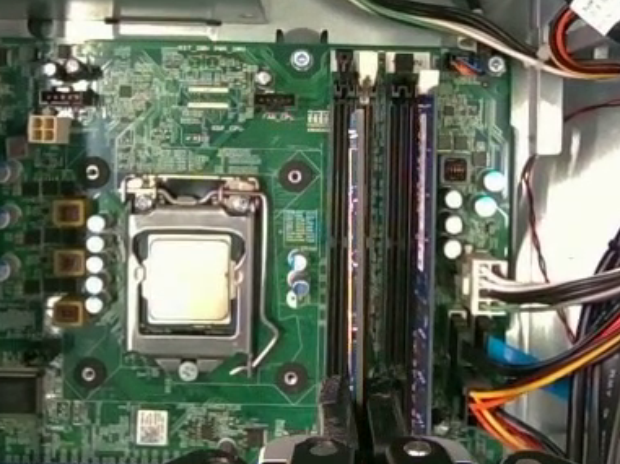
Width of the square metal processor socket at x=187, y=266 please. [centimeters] around 3.1 cm
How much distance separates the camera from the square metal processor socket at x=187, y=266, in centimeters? around 23.4 cm
